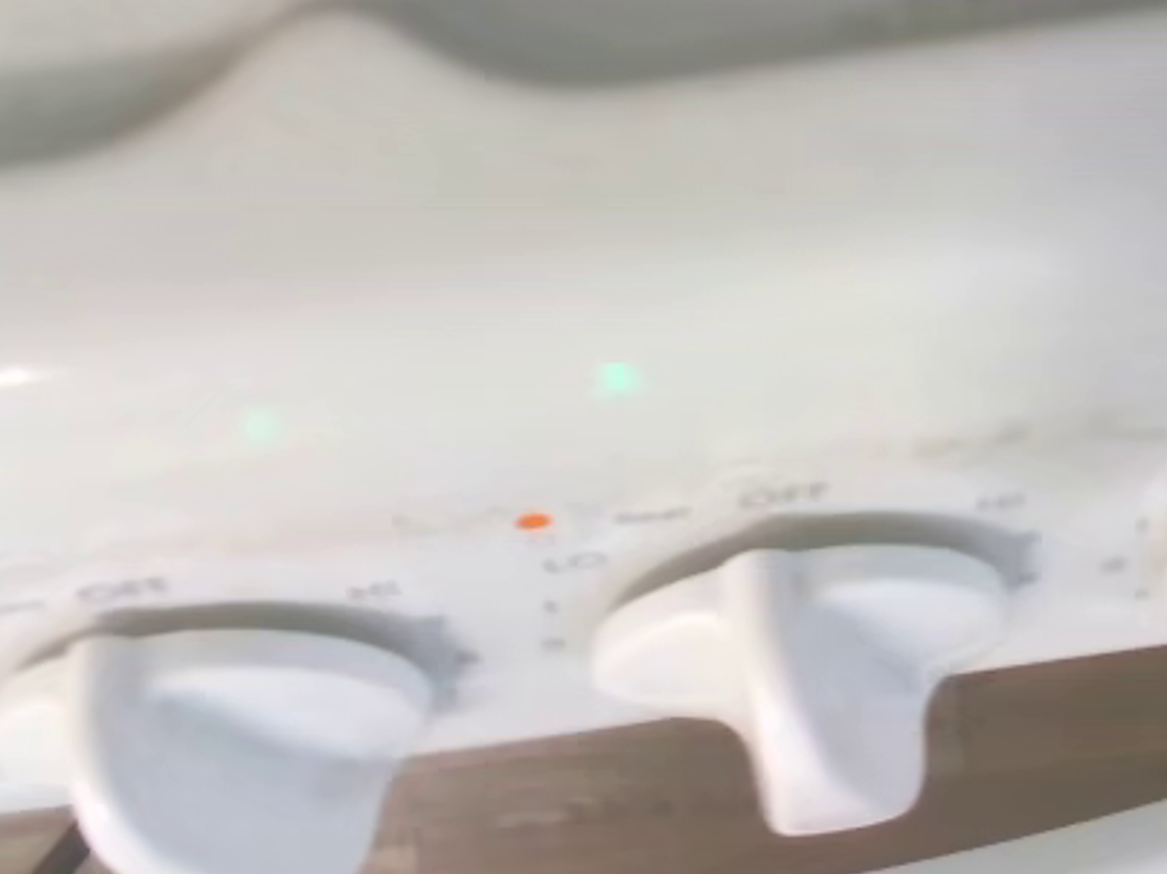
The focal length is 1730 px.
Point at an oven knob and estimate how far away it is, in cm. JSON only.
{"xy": [817, 651], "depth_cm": 18.7}
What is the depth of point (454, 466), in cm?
16.7
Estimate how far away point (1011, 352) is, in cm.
16.4
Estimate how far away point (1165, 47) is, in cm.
15.2
